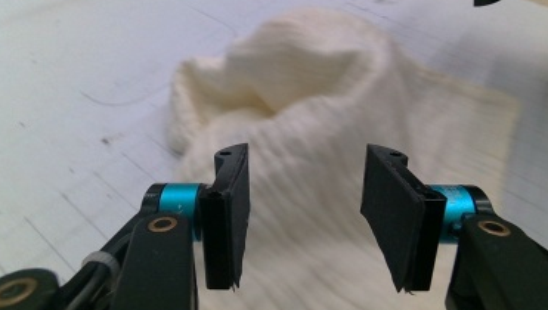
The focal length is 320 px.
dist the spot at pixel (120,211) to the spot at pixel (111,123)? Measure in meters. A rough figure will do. 0.07
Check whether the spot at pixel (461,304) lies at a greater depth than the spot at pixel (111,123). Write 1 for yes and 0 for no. 0
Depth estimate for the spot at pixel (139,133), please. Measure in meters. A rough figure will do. 0.21
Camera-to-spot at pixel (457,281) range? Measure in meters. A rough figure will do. 0.07
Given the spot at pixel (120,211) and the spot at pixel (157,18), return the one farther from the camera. spot at pixel (157,18)
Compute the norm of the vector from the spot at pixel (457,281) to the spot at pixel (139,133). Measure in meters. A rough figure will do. 0.20
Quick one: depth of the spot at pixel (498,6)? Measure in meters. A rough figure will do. 0.39
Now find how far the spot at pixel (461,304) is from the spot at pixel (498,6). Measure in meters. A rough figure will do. 0.46
